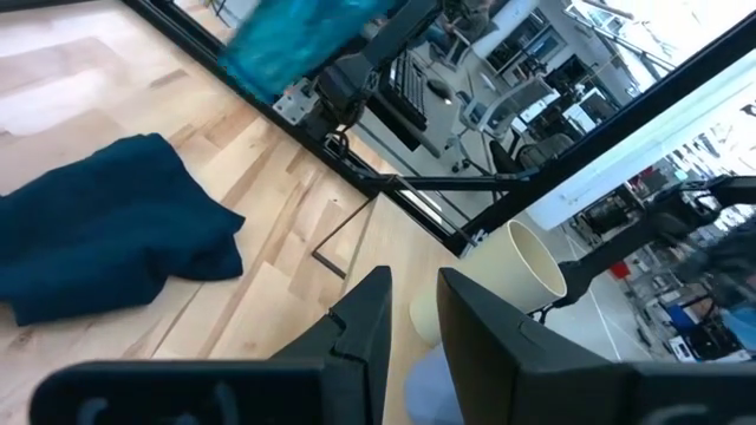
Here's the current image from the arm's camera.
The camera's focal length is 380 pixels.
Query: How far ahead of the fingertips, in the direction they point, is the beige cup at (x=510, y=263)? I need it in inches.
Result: Looks like 7.7in.
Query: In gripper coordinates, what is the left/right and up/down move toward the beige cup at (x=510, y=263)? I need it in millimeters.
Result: Move the gripper 100mm right and 94mm down.
